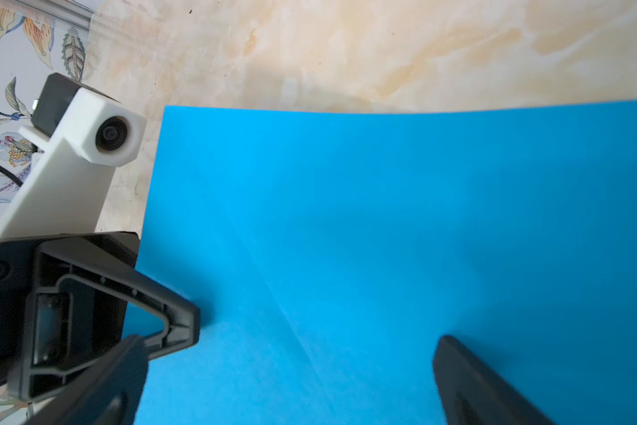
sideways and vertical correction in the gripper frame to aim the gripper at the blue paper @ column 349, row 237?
Right by 2 cm, up by 2 cm

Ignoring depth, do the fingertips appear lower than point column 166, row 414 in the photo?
No

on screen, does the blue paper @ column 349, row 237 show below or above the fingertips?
Above

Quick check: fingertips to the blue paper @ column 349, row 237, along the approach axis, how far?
3 cm

